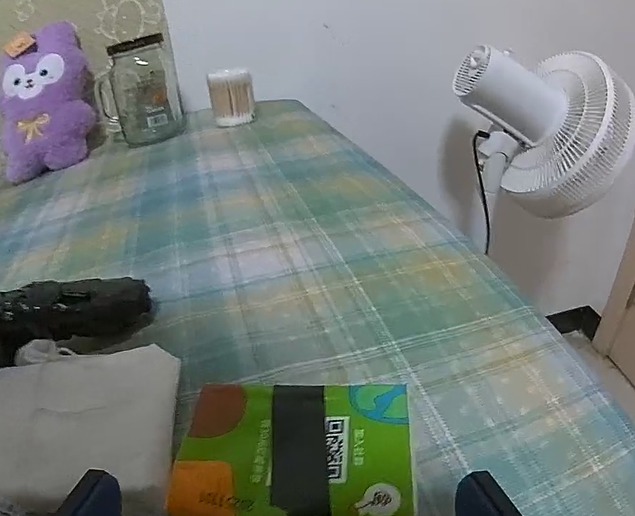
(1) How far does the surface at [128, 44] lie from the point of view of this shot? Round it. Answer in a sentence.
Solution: The range from the camera to the surface at [128, 44] is 46 cm.
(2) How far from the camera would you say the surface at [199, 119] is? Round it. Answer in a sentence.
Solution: The camera is separated from the surface at [199, 119] by 60 cm.
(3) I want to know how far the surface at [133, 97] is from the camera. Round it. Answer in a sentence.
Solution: The z-distance from the camera to the surface at [133, 97] is 49 cm.
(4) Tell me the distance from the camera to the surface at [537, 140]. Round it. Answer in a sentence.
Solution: In camera coordinates, the surface at [537, 140] has a depth of 59 cm.
